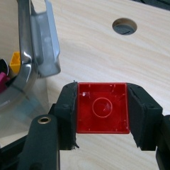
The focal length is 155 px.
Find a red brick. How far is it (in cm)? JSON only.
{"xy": [101, 106], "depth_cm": 9.6}
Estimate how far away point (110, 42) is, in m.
0.29
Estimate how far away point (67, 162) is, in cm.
20.1
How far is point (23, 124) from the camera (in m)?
0.20
